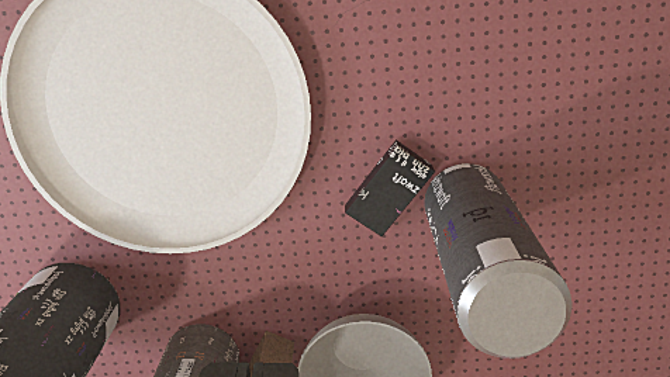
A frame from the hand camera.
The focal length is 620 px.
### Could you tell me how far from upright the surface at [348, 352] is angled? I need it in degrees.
around 90°

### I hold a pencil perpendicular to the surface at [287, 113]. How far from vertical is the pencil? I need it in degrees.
around 18°

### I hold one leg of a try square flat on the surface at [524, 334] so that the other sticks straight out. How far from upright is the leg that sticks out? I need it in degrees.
around 0°

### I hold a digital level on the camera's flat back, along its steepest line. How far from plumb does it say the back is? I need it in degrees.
around 67°

